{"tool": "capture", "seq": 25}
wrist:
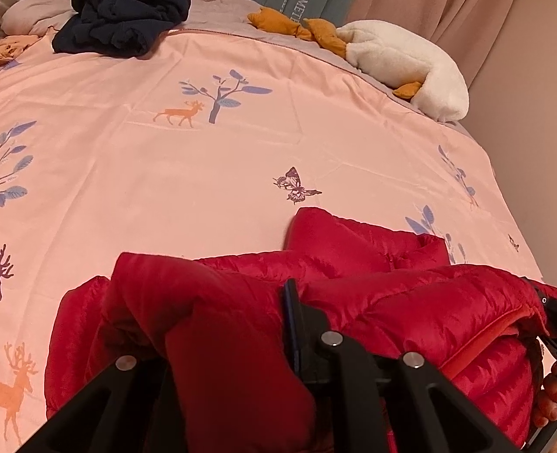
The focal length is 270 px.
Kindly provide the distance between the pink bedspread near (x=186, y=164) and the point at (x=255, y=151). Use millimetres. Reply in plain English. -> Measured point to point, the pink bedspread near (x=186, y=164) and the point at (x=255, y=151) are 92 mm apart.
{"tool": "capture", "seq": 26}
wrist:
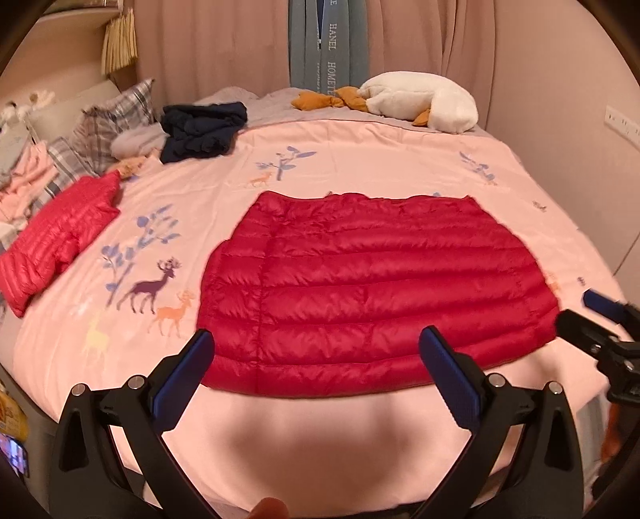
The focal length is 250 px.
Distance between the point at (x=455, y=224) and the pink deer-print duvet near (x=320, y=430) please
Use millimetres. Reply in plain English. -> Measured in 3D, the distance from the point at (x=455, y=224) to the pink deer-print duvet near (x=320, y=430) is 276 mm.
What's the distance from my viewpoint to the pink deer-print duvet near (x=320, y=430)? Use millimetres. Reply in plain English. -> The depth at the pink deer-print duvet near (x=320, y=430) is 181 mm.
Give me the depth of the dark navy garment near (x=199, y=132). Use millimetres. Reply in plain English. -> The estimated depth of the dark navy garment near (x=199, y=132) from the camera is 616 mm.
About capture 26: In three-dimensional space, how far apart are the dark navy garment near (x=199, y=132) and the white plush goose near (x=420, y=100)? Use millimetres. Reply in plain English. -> The dark navy garment near (x=199, y=132) and the white plush goose near (x=420, y=100) sit about 755 mm from each other.
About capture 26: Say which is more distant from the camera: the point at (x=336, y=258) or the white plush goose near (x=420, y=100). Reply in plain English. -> Comparing how far the point at (x=336, y=258) and the white plush goose near (x=420, y=100) are from the camera, the farther is the white plush goose near (x=420, y=100).
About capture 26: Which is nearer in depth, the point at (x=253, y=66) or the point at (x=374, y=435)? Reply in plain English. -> Of the point at (x=253, y=66) and the point at (x=374, y=435), the one in front from the camera's view is the point at (x=374, y=435).
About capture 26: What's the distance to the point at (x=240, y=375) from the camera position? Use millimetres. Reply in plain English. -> The z-distance from the camera to the point at (x=240, y=375) is 185 mm.
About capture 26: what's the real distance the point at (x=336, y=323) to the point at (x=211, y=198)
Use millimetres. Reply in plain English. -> The straight-line distance between the point at (x=336, y=323) and the point at (x=211, y=198) is 415 mm.
